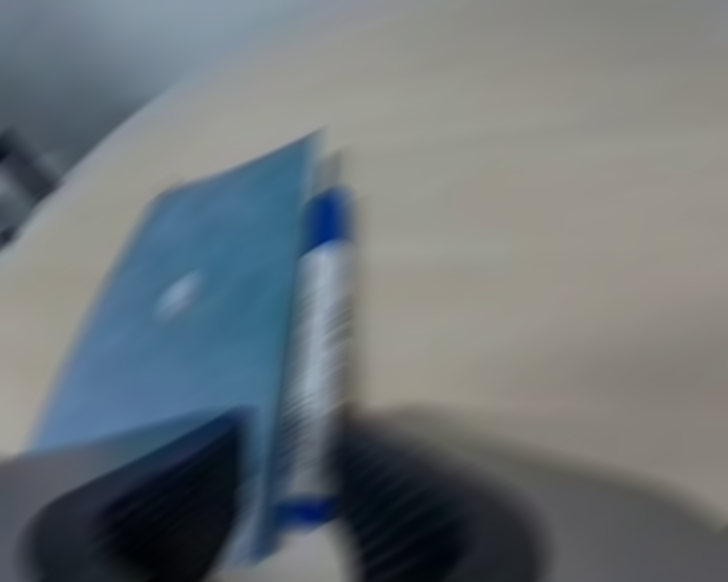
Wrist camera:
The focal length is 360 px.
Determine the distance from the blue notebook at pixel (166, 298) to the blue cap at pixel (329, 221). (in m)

0.099 m

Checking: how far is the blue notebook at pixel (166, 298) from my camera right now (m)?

0.179 m

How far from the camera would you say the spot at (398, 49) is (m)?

0.305 m

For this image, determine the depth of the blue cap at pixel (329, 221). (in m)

0.173 m

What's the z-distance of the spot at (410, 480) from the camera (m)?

0.080 m

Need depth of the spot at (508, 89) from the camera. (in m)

0.218 m

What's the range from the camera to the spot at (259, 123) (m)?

0.295 m

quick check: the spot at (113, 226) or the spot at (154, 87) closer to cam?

the spot at (113, 226)

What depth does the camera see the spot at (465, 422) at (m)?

0.125 m

